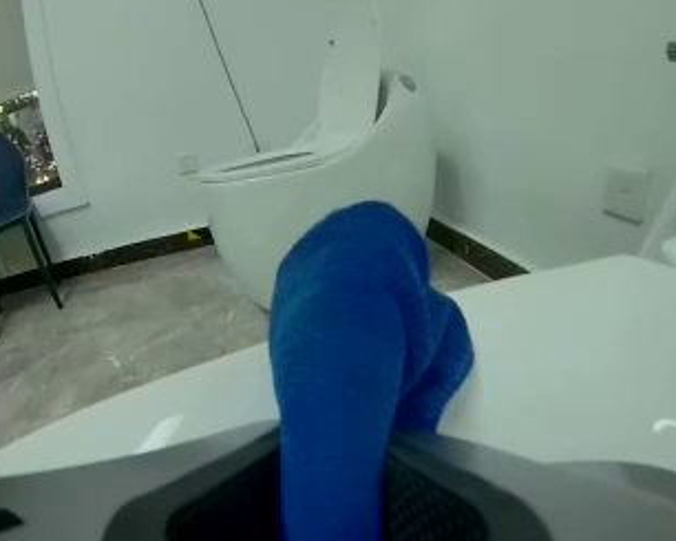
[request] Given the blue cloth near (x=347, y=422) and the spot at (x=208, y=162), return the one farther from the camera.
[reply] the spot at (x=208, y=162)
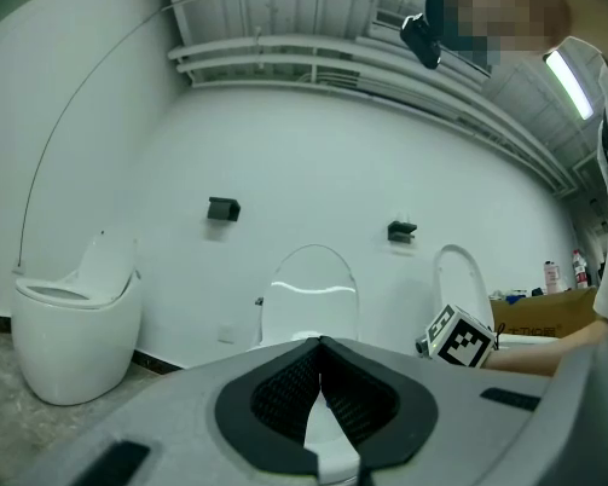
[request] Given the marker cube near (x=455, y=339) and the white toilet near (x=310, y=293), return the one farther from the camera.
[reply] the white toilet
